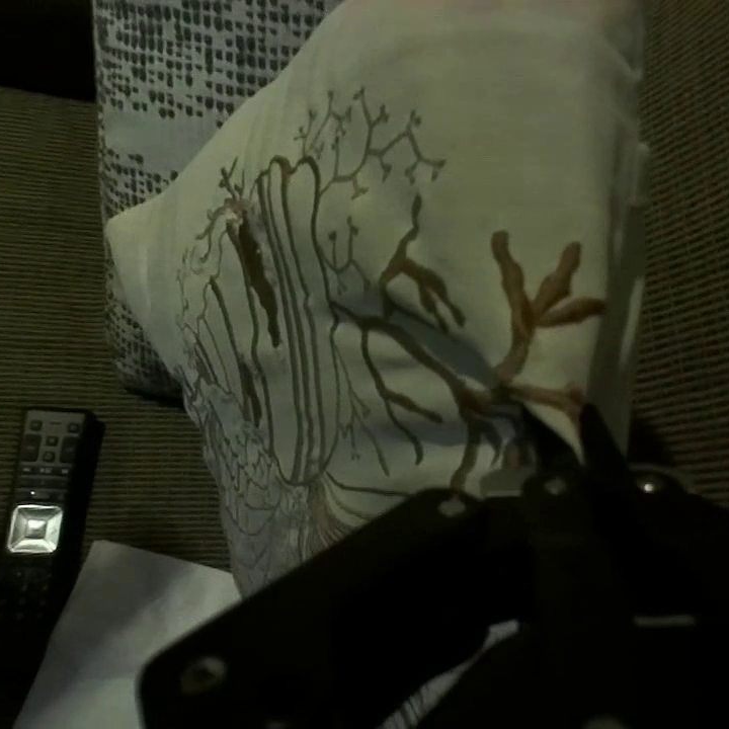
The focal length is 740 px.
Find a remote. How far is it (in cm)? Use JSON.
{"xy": [36, 570], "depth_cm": 53.2}
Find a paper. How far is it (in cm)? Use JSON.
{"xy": [145, 595], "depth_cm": 55.1}
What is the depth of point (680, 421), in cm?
37.2
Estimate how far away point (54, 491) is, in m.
0.55
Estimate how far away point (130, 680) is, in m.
0.53
